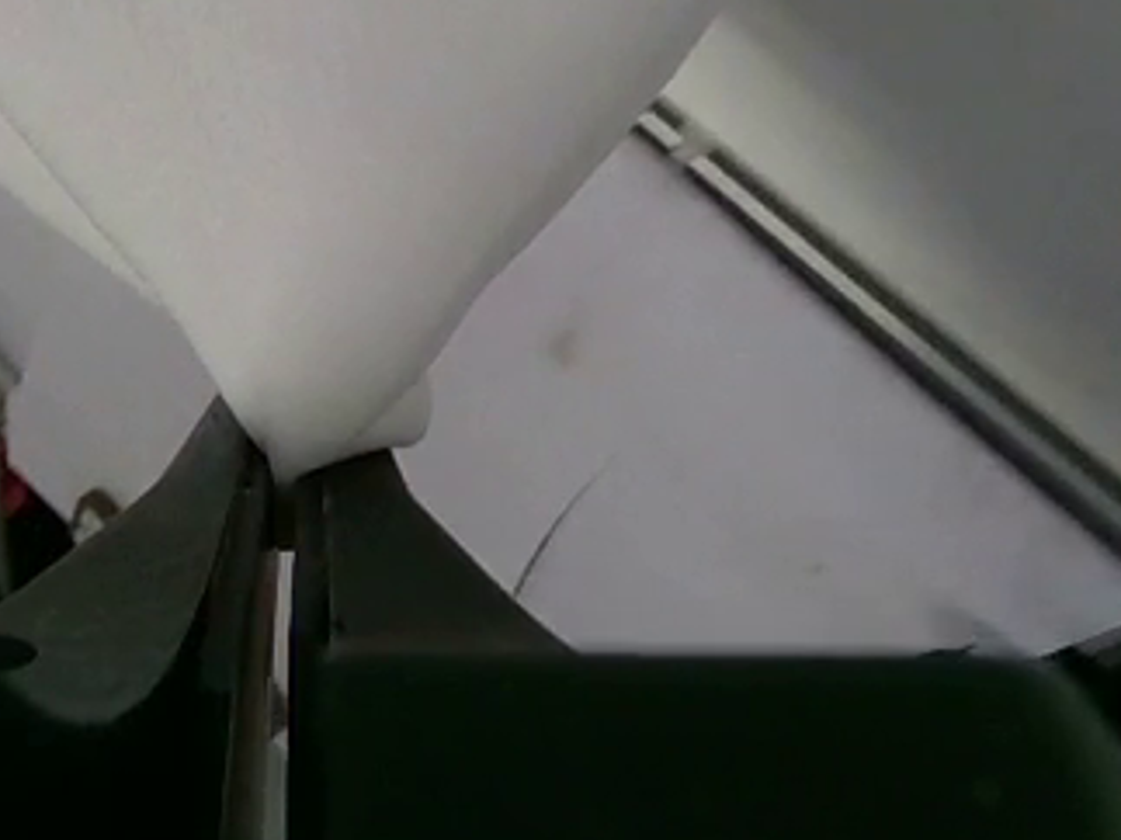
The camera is 19.5cm above the table.
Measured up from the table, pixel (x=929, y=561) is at 0.0cm.
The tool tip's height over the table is 13.4cm.
